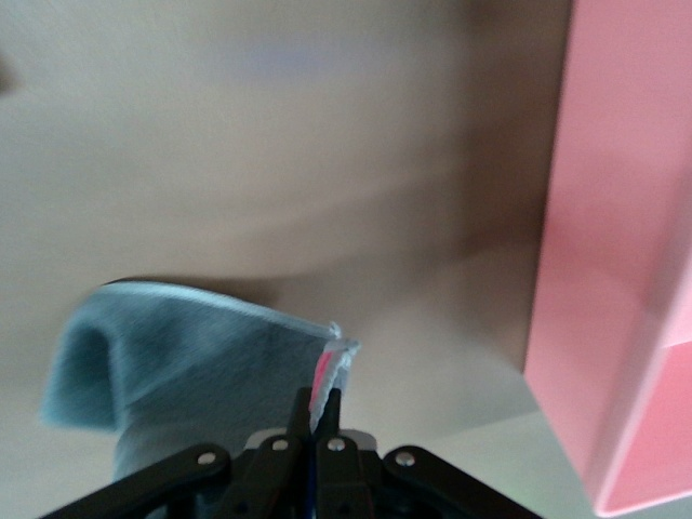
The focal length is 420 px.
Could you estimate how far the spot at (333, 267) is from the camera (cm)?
24.1 cm

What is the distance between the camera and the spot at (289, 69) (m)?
0.183 m

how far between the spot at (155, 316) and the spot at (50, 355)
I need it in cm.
7.1 cm

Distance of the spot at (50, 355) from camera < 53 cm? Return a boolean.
True

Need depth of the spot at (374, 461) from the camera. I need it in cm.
11.7 cm

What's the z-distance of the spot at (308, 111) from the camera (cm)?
19.4 cm

